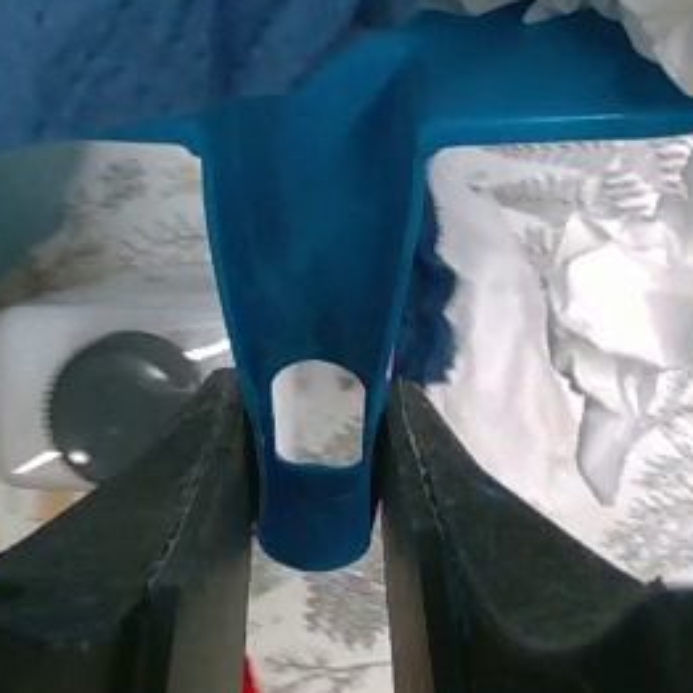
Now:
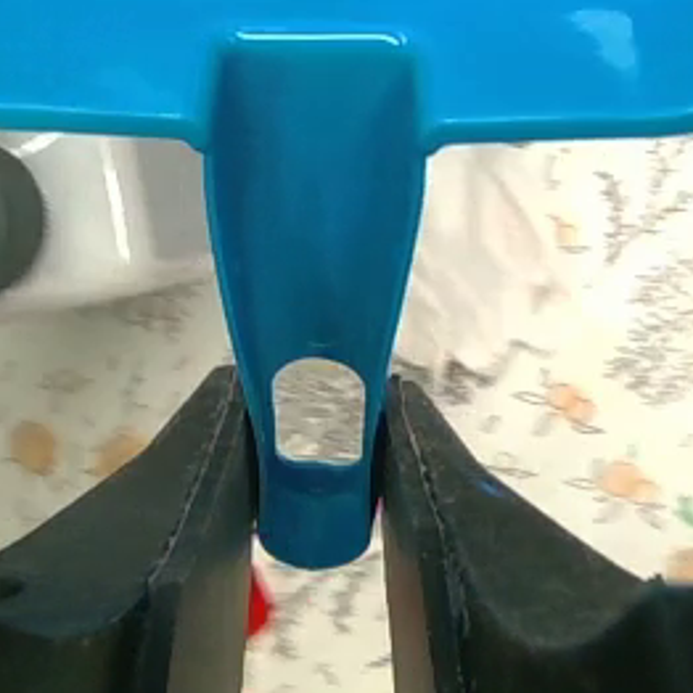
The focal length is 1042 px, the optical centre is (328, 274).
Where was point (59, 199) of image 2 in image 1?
hidden
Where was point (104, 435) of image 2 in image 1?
hidden
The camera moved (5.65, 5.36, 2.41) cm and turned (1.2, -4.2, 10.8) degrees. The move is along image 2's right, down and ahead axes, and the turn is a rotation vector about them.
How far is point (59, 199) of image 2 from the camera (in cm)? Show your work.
Same point in image 1: hidden, so can't triangulate
Estimated depth ≈ 22.3 cm
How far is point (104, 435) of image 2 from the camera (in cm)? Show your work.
Same point in image 1: hidden, so can't triangulate
Estimated depth ≈ 39.6 cm
